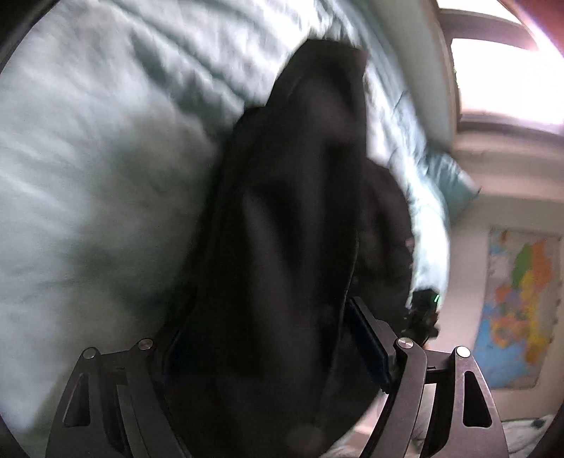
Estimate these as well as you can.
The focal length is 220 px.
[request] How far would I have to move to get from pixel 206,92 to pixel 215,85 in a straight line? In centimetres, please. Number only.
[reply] 0.9
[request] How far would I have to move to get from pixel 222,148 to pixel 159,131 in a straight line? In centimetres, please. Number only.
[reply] 4.3
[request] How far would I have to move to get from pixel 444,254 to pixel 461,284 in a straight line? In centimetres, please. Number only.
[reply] 31.5
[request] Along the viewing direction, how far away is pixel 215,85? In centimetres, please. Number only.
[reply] 10.1
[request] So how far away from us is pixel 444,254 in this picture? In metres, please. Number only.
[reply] 0.800
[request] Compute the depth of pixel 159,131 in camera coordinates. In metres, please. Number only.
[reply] 0.087
